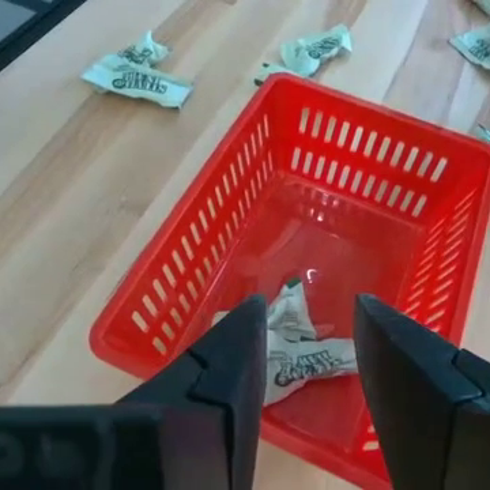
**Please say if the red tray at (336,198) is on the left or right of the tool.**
Right

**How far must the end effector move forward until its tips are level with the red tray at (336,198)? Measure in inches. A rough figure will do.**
6 in

